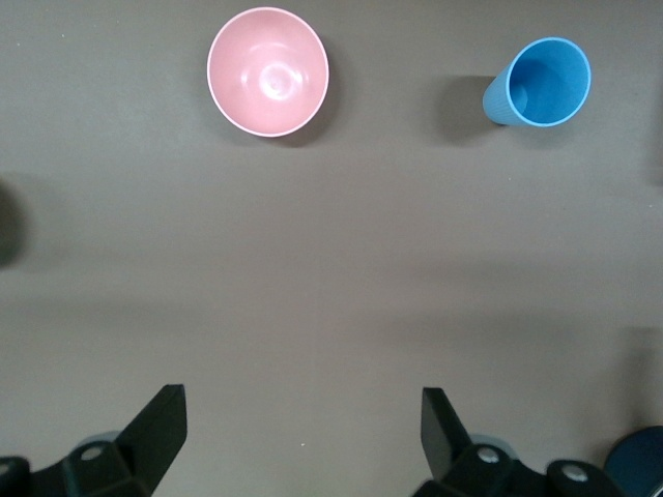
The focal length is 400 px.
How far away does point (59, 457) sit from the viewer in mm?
603

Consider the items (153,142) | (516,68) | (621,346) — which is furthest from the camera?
(621,346)

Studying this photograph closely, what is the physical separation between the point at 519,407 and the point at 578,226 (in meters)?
0.269

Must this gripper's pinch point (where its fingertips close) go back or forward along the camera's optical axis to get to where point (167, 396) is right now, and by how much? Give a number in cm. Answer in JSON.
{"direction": "back", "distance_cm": 2.7}

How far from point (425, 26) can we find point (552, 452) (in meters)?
0.619

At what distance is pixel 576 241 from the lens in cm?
52.7

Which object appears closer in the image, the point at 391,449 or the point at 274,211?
the point at 274,211

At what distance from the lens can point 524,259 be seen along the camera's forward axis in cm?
53.3

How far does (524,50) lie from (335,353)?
426 millimetres

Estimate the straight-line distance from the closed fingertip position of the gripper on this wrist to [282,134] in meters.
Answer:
0.359

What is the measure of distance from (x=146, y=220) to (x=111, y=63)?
0.648 feet

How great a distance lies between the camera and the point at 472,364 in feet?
1.846

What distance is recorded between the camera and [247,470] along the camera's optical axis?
1.979ft

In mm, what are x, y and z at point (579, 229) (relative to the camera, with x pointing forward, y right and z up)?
(524, 323, 27)

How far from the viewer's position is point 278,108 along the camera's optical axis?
49.1 centimetres

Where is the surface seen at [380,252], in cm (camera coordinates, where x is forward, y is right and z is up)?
(53.4, 6.2, -0.3)

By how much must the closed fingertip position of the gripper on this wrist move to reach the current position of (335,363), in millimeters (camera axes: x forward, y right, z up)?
(402, 12, -101)

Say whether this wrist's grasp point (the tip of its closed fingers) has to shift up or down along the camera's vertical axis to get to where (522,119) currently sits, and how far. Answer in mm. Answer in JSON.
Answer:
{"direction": "up", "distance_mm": 191}

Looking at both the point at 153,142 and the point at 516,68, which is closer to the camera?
the point at 516,68

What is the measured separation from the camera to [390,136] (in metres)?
0.505

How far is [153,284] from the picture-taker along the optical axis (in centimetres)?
54.7

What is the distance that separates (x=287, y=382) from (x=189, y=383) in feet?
0.468

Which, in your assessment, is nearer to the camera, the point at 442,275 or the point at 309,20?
the point at 309,20

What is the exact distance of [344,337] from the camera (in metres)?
0.558

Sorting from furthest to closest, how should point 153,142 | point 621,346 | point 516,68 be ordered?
point 621,346, point 153,142, point 516,68

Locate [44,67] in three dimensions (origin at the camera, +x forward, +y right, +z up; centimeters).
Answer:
(49.5, -36.2, 22.8)

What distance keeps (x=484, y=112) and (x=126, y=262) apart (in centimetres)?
50.8
